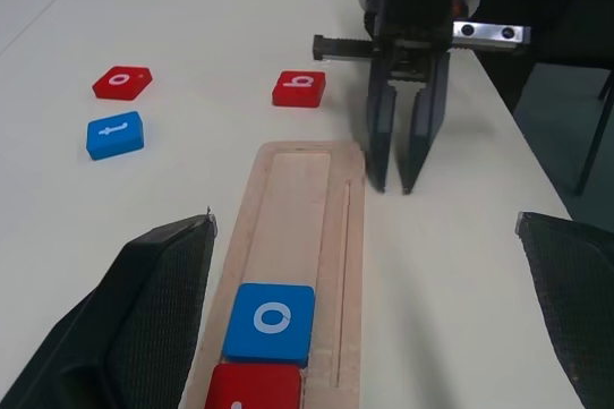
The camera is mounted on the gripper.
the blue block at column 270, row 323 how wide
29 mm

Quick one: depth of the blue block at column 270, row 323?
158 mm

